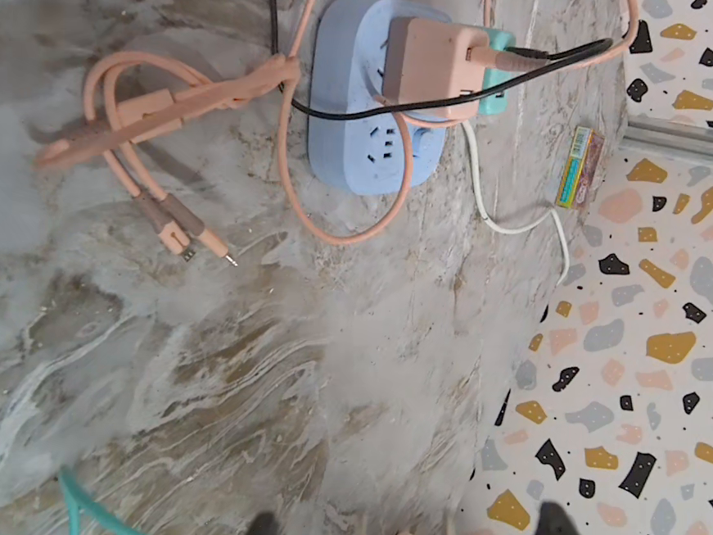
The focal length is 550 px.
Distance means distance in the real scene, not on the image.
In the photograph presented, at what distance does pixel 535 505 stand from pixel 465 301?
348mm

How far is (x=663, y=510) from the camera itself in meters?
0.656

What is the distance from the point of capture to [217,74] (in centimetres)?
24.0

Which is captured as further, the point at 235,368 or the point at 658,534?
the point at 658,534

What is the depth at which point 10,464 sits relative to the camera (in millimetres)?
231

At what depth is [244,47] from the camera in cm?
24.6

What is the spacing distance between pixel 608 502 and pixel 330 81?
637 mm

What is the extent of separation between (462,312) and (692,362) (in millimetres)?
385

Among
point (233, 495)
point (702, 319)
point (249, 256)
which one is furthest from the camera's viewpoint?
point (702, 319)

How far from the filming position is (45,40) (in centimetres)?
18.9

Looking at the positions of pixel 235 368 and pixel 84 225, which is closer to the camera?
pixel 84 225

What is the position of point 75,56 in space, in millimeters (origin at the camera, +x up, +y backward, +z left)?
(70, -197, 98)

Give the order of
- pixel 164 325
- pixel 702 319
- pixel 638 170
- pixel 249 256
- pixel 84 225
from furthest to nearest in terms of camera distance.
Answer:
pixel 638 170
pixel 702 319
pixel 249 256
pixel 164 325
pixel 84 225

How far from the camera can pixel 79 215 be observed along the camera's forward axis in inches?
8.58

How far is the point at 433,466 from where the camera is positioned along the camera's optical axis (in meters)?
0.581

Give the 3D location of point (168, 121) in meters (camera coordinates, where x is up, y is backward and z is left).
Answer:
(0.053, -0.214, 0.072)

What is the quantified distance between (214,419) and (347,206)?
0.134 meters

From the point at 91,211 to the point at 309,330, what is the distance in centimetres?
15.8

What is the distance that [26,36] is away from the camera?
18.4 cm

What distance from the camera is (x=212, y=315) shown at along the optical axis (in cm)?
28.5

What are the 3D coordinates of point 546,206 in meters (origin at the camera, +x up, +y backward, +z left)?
(0.066, -0.610, -0.217)

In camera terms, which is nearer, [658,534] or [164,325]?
[164,325]

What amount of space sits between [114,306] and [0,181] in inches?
2.64
